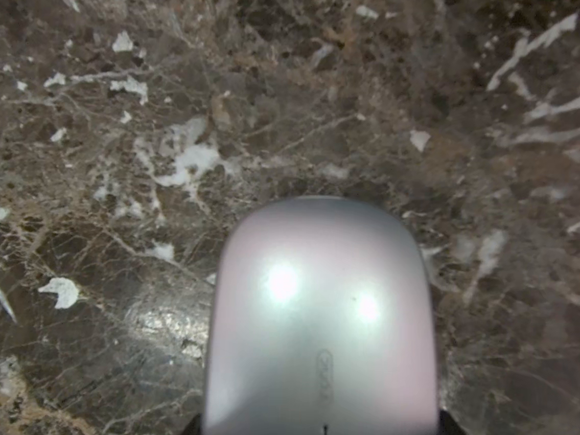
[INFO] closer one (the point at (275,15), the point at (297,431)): The point at (297,431)
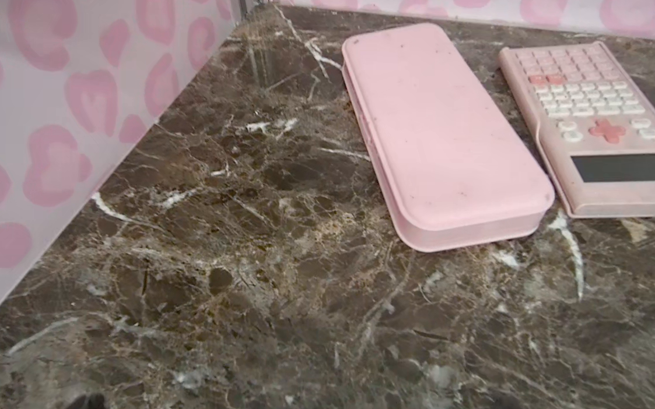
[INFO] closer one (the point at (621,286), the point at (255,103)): The point at (621,286)
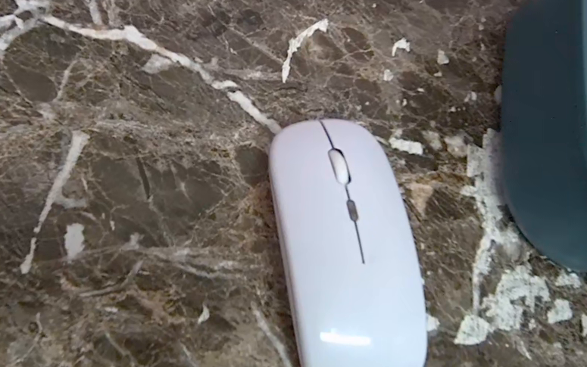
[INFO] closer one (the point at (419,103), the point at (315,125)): The point at (315,125)
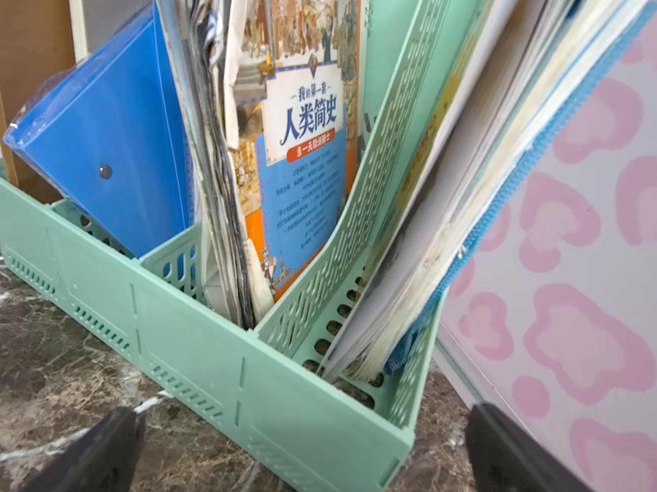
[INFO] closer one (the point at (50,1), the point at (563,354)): The point at (50,1)
